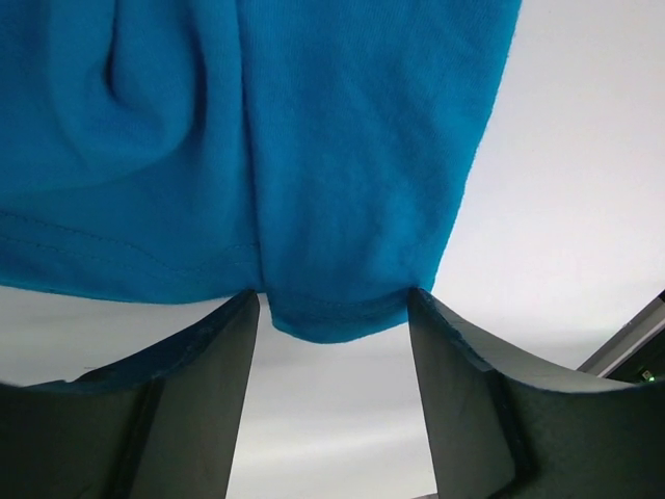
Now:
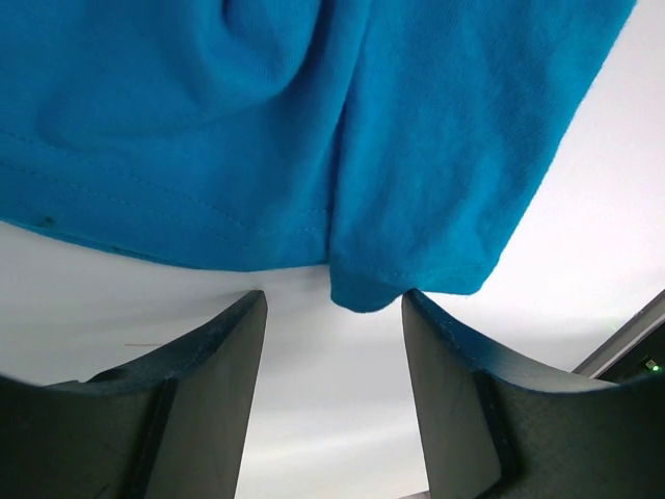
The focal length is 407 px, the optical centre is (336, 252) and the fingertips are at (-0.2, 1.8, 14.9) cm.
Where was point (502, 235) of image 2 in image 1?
[428, 265]
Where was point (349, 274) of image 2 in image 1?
[284, 304]
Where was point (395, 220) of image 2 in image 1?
[318, 255]
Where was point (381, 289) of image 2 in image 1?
[316, 319]
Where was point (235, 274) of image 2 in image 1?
[171, 306]
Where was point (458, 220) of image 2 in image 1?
[378, 255]
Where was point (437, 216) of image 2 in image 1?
[357, 252]
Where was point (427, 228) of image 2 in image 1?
[349, 262]
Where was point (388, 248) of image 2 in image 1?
[316, 281]
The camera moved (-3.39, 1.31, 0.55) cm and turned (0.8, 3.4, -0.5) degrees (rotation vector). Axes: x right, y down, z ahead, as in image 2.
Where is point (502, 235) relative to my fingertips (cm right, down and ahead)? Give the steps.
Match in image 1: (428, 265)
Lens distortion: small
Corrected for the turn = (428, 265) rotated by (-0.8, -3.4, 0.5) degrees = (403, 271)
Parallax in x = 403 - 502 = -99 px
Pixels from centre = 403 - 336 = 67 px
Depth = (focal length * move right - pixels from centre * move ahead) / parallax = (407 * (-3.39) - 67 * 0.55) / (-99) = (-1379.73 - 36.85) / (-99) = -1416.58 / (-99) = 14.3 cm
Right of the camera = (x - centre x) * depth / focal length = (502 - 336) * 14.3 / 407 = 5.8 cm
Down from the camera = (y - centre y) * depth / focal length = (235 - 252) * 14.3 / 407 = -0.6 cm
Offset = (right, down, depth) - fingertips = (5.8, -0.6, 14.3) - (-0.2, 1.8, 14.9) = (6.0, -2.4, -0.6) cm
Would the fingertips close on that exact spot? no
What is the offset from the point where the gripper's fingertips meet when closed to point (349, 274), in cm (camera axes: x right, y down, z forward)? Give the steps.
Match in image 1: (284, 304)
Lens distortion: small
Corrected for the turn = (284, 304) rotated by (-0.8, -3.4, 0.5) degrees = (259, 310)
Parallax in x = 259 - 349 = -90 px
Pixels from centre = 259 - 336 = -77 px
Depth = (focal length * move right - pixels from centre * move ahead) / parallax = (407 * (-3.39) - (-77) * 0.55) / (-90) = (-1379.73 - (-42.35)) / (-90) = -1337.38 / (-90) = 14.9 cm
Right of the camera = (x - centre x) * depth / focal length = (349 - 336) * 14.9 / 407 = 0.5 cm
Down from the camera = (y - centre y) * depth / focal length = (274 - 252) * 14.9 / 407 = 0.8 cm
Offset = (right, down, depth) - fingertips = (0.5, 0.8, 14.9) - (-0.2, 1.8, 14.9) = (0.7, -1.0, 0.0) cm
Would the fingertips close on that exact spot? maybe
